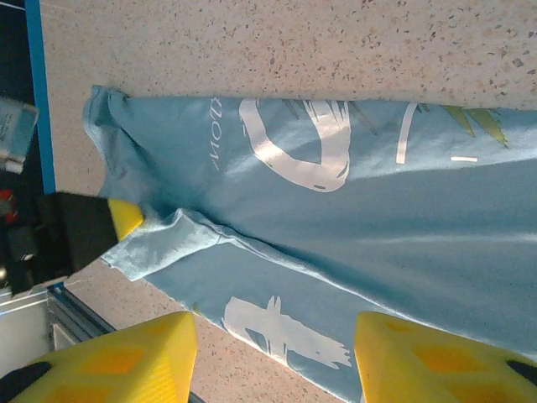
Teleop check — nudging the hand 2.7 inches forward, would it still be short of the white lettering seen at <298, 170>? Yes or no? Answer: yes
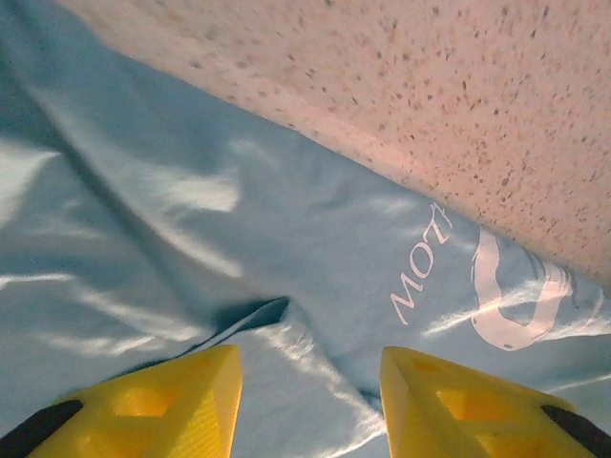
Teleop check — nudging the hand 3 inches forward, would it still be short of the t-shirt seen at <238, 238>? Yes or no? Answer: no
